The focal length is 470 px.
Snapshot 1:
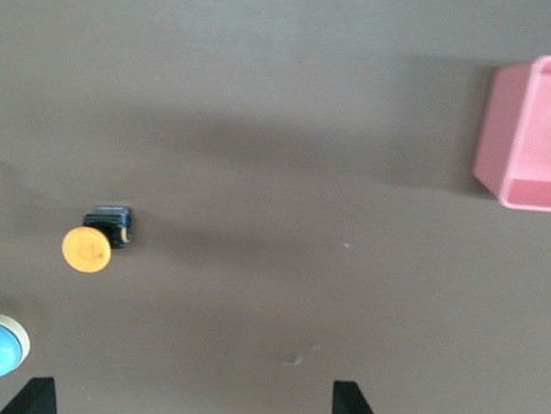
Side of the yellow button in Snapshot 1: left.
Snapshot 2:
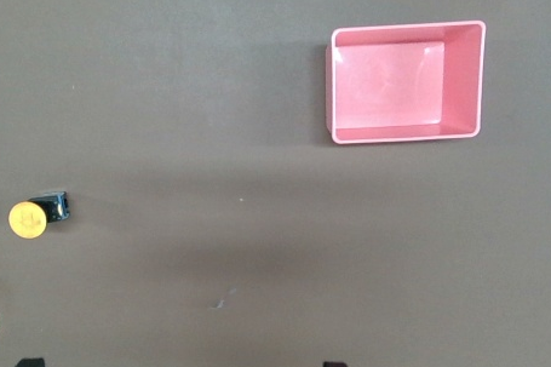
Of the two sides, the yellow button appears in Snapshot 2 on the left.
